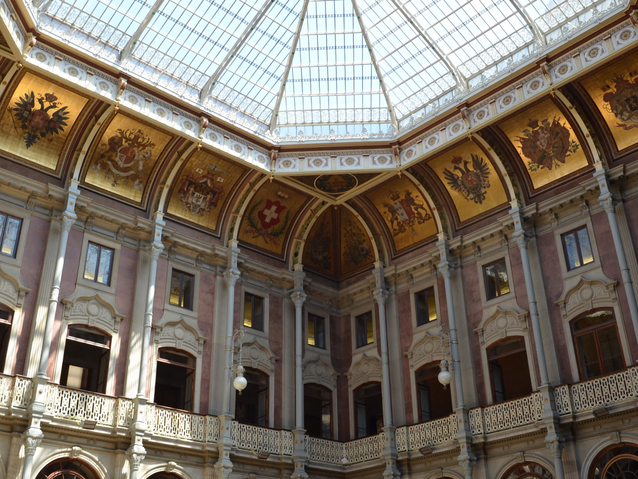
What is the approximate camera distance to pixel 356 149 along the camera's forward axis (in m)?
23.8

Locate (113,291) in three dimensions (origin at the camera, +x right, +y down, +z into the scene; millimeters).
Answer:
(-6693, 1691, 21047)

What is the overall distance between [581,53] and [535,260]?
6.61 metres

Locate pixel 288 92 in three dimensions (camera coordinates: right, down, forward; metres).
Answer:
(-1.15, -5.49, 24.17)

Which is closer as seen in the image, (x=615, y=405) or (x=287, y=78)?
(x=615, y=405)

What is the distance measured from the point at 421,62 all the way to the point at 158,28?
9087 mm

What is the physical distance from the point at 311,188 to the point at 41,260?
10.1 metres

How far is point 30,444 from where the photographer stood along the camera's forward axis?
1691 centimetres

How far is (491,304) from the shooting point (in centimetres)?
2217

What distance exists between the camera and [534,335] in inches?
797

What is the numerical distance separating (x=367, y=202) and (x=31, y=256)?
12501mm

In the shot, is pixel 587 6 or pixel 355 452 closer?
pixel 587 6

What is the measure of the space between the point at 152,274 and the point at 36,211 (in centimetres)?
408

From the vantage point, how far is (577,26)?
63.8 feet

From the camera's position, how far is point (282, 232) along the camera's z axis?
26203 mm

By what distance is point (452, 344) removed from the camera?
22.1 m

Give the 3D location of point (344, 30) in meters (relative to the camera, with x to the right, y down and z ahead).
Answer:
(0.90, -7.49, 23.27)

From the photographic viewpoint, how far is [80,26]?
1980 cm

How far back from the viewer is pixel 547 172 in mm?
22031

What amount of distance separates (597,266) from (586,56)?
6.31 m
